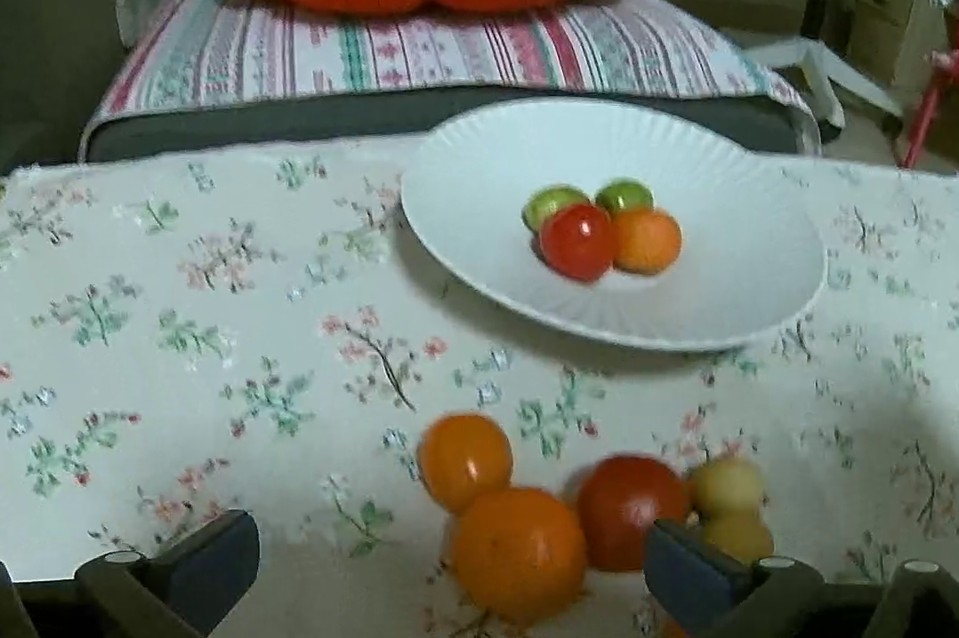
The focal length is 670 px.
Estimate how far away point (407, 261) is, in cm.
33.3
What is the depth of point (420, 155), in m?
0.331
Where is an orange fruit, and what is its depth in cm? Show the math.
Pixel: (517, 546)
Edge pixels: (459, 579), (580, 529)
Apparent size = √((580 - 459)² + (579 - 529)²) = 131 px
Actual size ≈ 4.1 cm
Distance from the camera = focal length × actual size / apparent size = 670 × 4.1 / 131 = 21.0 cm
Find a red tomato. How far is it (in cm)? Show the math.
Pixel: (576, 236)
Edge pixels: (571, 205), (583, 281)
Apparent size = √((583 - 571)² + (281 - 205)²) = 77 px
Actual size ≈ 3.6 cm
Distance from the camera = focal length × actual size / apparent size = 670 × 3.6 / 77 = 31.3 cm
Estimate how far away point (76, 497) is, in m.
0.226
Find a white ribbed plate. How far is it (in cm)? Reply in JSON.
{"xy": [749, 269], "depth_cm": 30.6}
